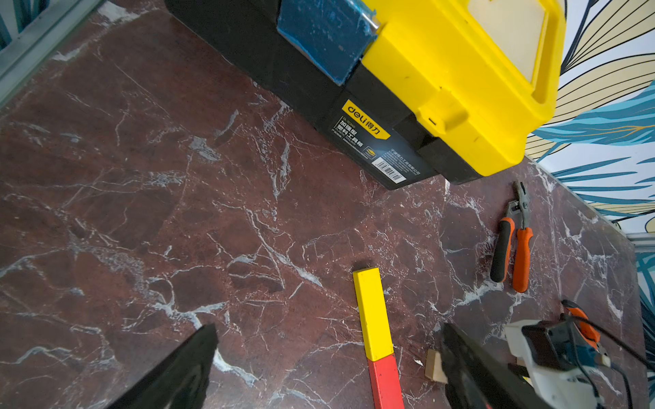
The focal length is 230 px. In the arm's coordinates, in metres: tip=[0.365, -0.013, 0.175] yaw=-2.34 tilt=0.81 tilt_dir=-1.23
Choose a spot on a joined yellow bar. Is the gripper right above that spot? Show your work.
Joined yellow bar: at (378, 345)
Spot straight below the gripper: (261, 293)
Gap right in the picture ≈ 0.128 m
Gap up in the picture ≈ -0.057 m
Picture right, in the arm's axes = (cos(yaw), sin(yaw)) = (cos(-2.34), sin(-2.34)) = (-0.696, -0.718)
Picture up, in the arm's axes = (-sin(yaw), cos(yaw)) = (0.718, -0.696)
Move = gap right · picture right + gap up · picture up = 0.128 · (-0.696, -0.718) + (-0.057) · (0.718, -0.696) = (-0.130, -0.052) m
Target = tip + move = (0.365, -0.013) + (-0.130, -0.052) = (0.235, -0.065) m
Distance to move = √((-0.130)² + (-0.052)²) = 0.140 m
Lined up (within 0.02 m)? 0.140 ≥ 0.02, so no
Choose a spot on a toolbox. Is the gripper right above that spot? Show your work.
Toolbox: at (424, 82)
Spot straight below the gripper: (261, 293)
Gap right in the picture ≈ 0.074 m
Gap up in the picture ≈ 0.140 m
Picture right, in the arm's axes = (cos(yaw), sin(yaw)) = (cos(-2.34), sin(-2.34)) = (-0.696, -0.718)
Picture up, in the arm's axes = (-sin(yaw), cos(yaw)) = (0.718, -0.696)
Move = gap right · picture right + gap up · picture up = 0.074 · (-0.696, -0.718) + 0.140 · (0.718, -0.696) = (0.049, -0.151) m
Target = tip + move = (0.365, -0.013) + (0.049, -0.151) = (0.414, -0.164) m
Distance to move = √(0.049² + (-0.151)²) = 0.159 m
Lined up (within 0.02 m)? 0.159 ≥ 0.02, so no
